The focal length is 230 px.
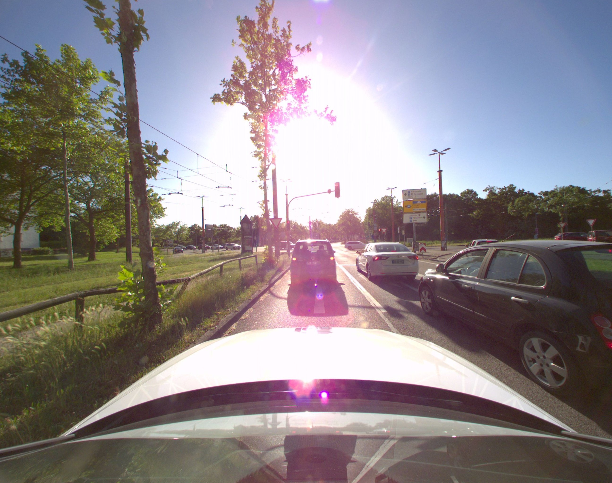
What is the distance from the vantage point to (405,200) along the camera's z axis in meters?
22.3

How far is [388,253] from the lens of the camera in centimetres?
815

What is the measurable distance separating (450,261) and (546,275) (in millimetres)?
1759

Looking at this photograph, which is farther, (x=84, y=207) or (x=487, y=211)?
(x=487, y=211)

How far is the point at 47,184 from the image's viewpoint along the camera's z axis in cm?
2286

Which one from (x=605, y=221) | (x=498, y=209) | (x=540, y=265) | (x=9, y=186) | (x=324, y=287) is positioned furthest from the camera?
(x=498, y=209)

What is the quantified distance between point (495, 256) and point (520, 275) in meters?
0.37

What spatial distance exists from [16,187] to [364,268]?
1363 inches

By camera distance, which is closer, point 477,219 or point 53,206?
point 53,206

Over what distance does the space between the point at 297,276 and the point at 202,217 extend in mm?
49647

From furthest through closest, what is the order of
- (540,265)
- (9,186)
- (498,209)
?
(498,209), (9,186), (540,265)

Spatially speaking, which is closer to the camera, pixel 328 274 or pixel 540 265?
pixel 540 265

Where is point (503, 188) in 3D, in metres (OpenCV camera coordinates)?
(52.91, -13.97, 62.70)

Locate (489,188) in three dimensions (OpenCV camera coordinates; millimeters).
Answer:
(49268, -14104, 63042)

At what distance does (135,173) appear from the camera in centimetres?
366

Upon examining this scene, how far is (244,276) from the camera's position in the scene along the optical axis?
7807mm

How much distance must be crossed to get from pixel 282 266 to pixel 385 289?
7025mm

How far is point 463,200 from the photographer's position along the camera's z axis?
60.5m

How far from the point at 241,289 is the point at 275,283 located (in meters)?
2.13

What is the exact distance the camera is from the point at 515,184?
6020 centimetres

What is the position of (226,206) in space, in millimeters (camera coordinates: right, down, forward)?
(-8207, -3285, 22362)

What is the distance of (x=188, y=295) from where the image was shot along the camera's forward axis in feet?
18.9

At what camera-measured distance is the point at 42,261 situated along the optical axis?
28.1 meters
